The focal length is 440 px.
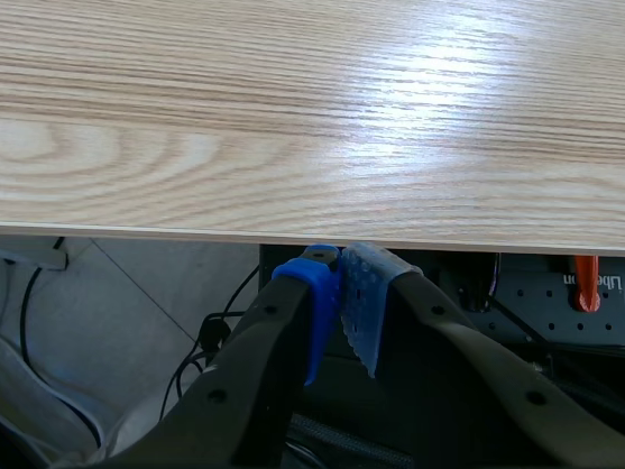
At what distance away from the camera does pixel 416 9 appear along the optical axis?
0.582ft

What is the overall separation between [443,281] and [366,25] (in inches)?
10.76

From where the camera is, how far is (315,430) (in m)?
0.339

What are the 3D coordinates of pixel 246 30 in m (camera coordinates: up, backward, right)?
(0.075, -0.162, -0.024)

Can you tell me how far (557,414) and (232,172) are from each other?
0.120 meters

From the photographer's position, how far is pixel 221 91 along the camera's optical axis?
157 mm

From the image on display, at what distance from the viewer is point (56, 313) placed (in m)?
0.788

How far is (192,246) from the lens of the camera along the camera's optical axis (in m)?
0.850

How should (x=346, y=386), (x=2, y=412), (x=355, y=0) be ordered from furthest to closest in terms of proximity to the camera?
(x=2, y=412)
(x=346, y=386)
(x=355, y=0)

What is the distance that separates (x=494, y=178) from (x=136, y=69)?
138 mm

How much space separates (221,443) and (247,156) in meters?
0.113

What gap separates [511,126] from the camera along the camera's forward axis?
0.580ft

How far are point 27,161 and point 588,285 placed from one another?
450mm

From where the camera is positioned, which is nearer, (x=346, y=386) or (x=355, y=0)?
(x=355, y=0)

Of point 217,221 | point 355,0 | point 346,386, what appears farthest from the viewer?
point 346,386

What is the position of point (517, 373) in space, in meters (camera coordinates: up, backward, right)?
(-0.022, -0.070, 0.033)

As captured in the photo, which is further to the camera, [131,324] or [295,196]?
[131,324]

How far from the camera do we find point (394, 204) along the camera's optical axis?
0.162 meters

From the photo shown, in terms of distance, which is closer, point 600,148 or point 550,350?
point 600,148

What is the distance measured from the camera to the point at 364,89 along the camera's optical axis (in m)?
0.167

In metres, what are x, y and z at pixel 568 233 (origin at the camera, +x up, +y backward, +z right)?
(0.000, -0.173, 0.100)

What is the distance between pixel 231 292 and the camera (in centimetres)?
85.0

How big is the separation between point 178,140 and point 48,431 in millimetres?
827
